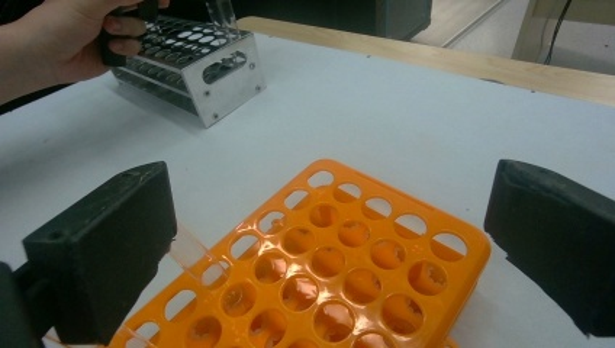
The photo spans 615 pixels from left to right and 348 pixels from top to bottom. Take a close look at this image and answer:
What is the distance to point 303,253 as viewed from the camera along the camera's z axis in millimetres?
177

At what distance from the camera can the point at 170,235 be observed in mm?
82

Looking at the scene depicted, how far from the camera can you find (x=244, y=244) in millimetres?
192

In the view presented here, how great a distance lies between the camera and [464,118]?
311 millimetres

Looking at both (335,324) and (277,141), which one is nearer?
(335,324)

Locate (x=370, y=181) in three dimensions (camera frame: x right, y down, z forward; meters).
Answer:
(0.041, 0.005, 0.203)

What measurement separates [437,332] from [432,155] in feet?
0.581

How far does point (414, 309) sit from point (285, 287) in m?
0.063

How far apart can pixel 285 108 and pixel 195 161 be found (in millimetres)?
121

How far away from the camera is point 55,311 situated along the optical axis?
56 mm

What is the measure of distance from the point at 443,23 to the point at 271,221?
2.410 meters

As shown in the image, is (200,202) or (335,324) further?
(200,202)

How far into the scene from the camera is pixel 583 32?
1640 millimetres

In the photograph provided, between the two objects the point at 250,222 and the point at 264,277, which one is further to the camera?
the point at 250,222

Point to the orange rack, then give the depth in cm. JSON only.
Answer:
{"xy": [319, 276], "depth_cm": 16.2}

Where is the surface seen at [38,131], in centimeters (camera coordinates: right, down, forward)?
(-36.4, -5.8, 42.3)

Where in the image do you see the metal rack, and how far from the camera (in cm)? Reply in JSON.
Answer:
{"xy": [196, 65], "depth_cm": 32.8}

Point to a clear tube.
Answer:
(193, 254)

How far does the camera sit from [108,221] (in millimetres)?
61

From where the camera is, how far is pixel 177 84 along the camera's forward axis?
1.172 feet
